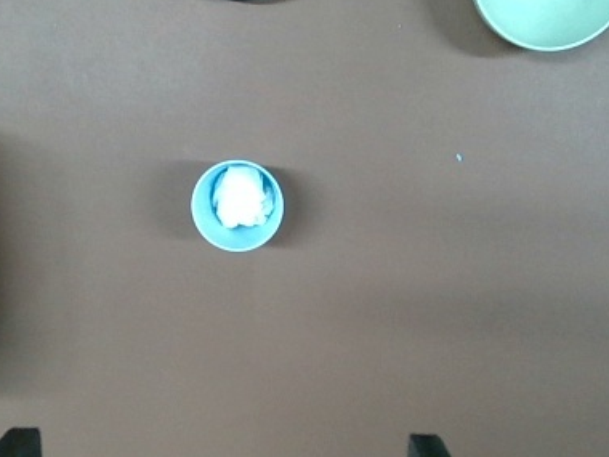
What's the distance from my viewpoint to point x=580, y=430? Use mm.

It's 649 mm away.

how far point x=436, y=271 from the point near x=239, y=204
Use mm.

205 mm or so.

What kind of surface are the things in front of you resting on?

They are on a plain, flat, brownish-grey surface.

How far is the point near x=239, y=204 from where the picture was taken? Use mm.

Somewhere near 562 mm.

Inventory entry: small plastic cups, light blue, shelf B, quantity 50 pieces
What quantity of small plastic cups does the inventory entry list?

The entry lists 50 pieces.

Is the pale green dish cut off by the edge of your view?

Yes, it is.

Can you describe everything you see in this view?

A small light-blue cup holding a crumpled white item sits on a plain brownish-grey surface. Part of a pale green, round dish shows at the top right corner, and a tiny bluish speck lies on the surface. Dark tips, probably of your gripper, show at the bottom edge.

